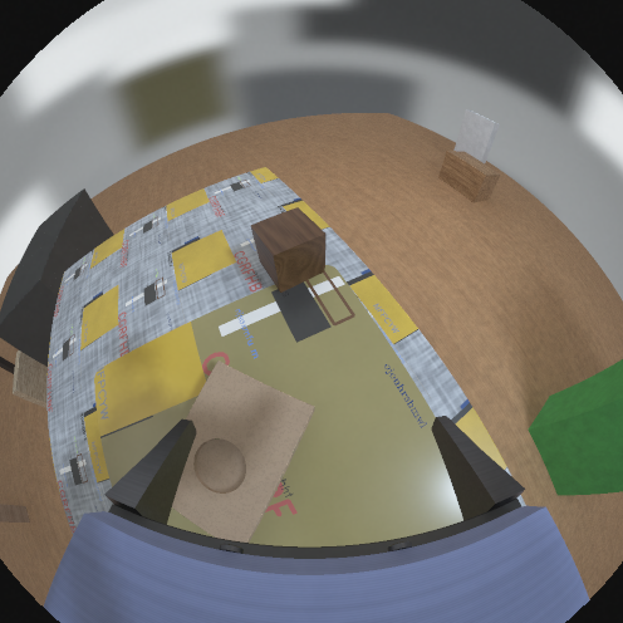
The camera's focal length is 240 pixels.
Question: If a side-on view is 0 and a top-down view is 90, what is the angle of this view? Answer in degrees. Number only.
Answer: 58

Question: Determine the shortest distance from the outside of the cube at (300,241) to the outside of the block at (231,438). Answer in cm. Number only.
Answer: 10.0

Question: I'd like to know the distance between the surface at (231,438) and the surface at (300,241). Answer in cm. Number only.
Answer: 18.5

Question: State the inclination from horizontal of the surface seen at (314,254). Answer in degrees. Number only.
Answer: 90

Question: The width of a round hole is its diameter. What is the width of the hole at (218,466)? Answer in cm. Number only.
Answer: 4.6

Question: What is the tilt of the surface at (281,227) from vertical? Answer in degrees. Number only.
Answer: 90

